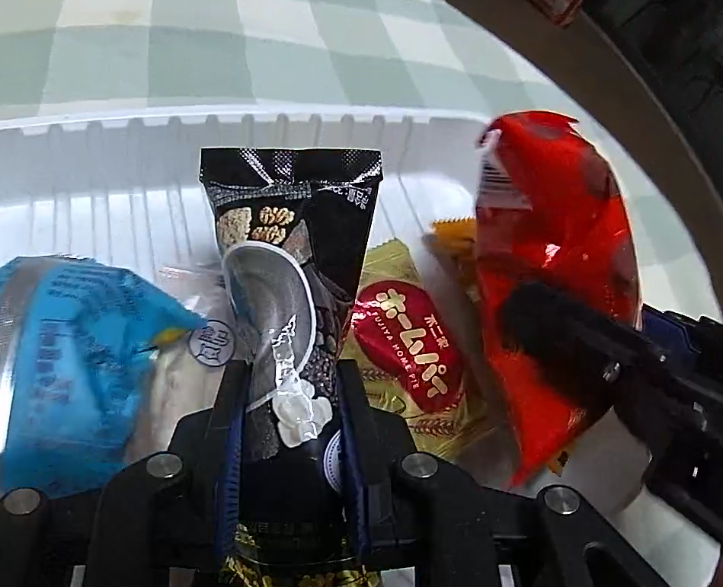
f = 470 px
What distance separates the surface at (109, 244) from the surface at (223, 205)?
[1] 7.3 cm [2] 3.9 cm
1
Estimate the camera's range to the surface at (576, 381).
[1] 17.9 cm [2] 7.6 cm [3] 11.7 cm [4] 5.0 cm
3
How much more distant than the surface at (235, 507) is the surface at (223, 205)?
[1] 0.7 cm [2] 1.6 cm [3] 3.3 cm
3
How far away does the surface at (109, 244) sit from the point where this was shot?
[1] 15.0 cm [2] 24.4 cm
1
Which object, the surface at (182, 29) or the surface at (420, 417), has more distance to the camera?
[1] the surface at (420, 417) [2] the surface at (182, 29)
2
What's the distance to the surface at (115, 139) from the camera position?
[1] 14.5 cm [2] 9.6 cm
1
